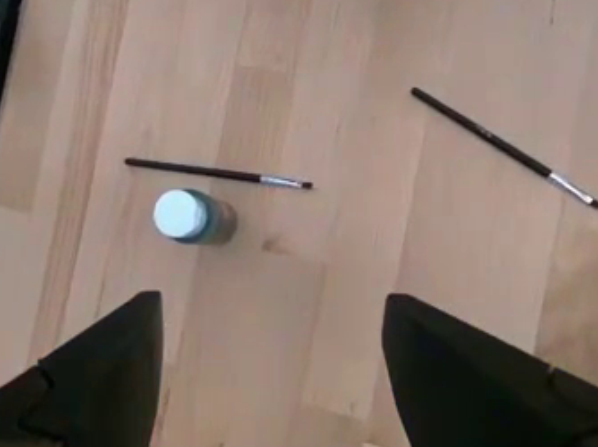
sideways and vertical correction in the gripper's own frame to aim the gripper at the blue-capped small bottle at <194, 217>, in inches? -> Left: 1.1 in; down: 2.3 in.
